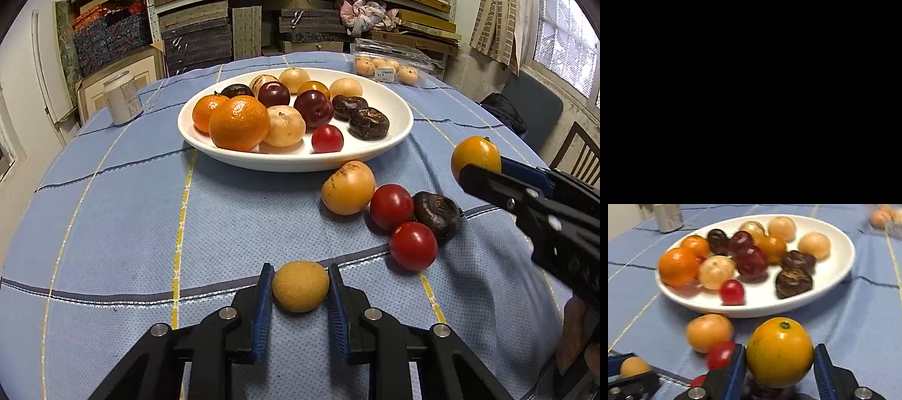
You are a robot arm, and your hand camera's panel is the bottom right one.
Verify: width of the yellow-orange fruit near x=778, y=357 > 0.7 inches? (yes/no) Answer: yes
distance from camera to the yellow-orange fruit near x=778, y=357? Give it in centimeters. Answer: 10.8 centimeters or so.
